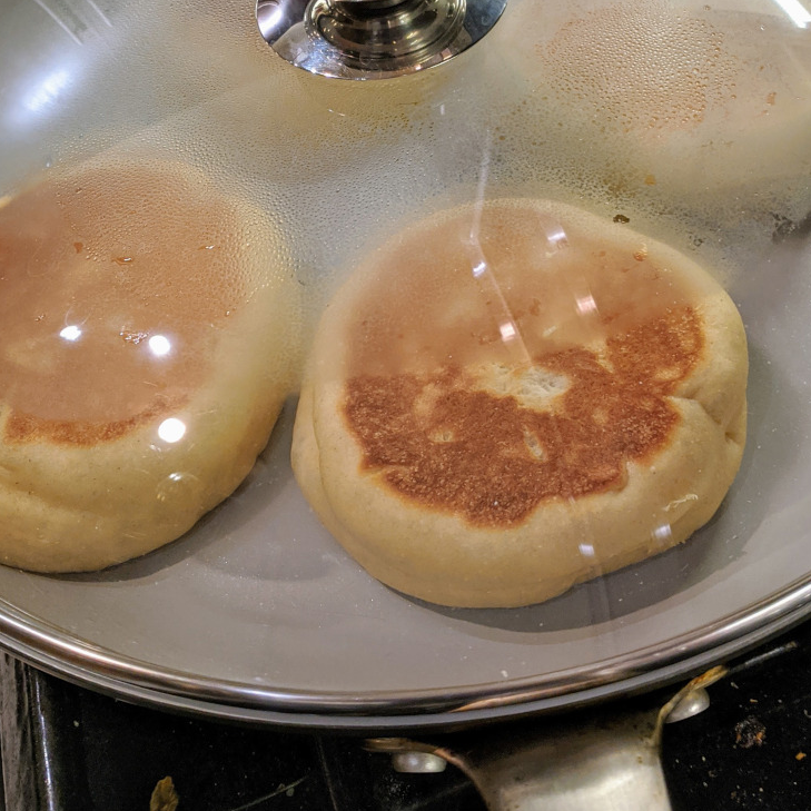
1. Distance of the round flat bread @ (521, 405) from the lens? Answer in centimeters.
about 31.0cm
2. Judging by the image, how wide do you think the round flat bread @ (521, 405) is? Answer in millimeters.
about 100mm
